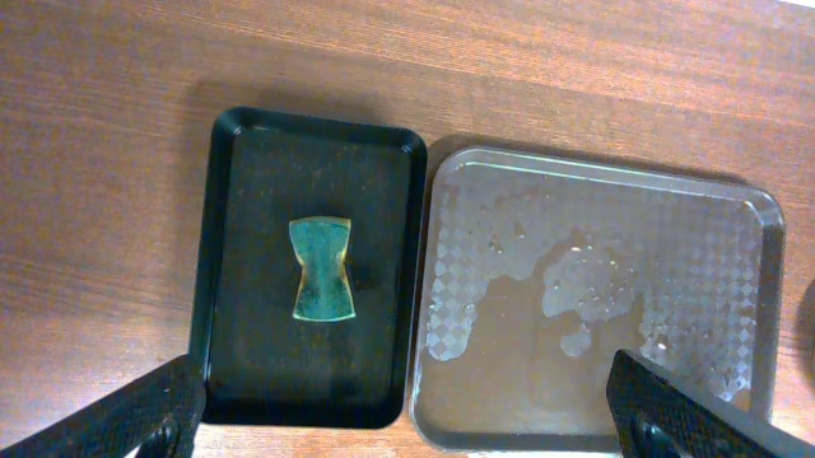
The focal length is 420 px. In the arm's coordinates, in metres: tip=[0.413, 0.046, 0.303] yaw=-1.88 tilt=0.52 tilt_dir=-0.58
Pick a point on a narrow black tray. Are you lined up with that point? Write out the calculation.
Narrow black tray: pixel (296, 373)
Going straight down, the gripper lands at: (357, 277)
Offset right in the picture ~ -0.058 m
Offset up in the picture ~ -0.091 m
Picture right, in the arm's axes = (cos(yaw), sin(yaw)) = (cos(-1.88), sin(-1.88)) = (-0.304, -0.953)
Picture up, in the arm's axes = (-sin(yaw), cos(yaw)) = (0.953, -0.304)
Move = offset right * picture right + offset up * picture up = -0.058 * (-0.304, -0.953) + (-0.091) * (0.953, -0.304) = (-0.069, 0.083) m
Target = tip + move = (0.413, 0.046) + (-0.069, 0.083) = (0.344, 0.129) m
Length of the move = sqrt((-0.069)**2 + 0.083**2) = 0.108 m
Lined up (within 0.02 m)? 0.108 >= 0.02, so no
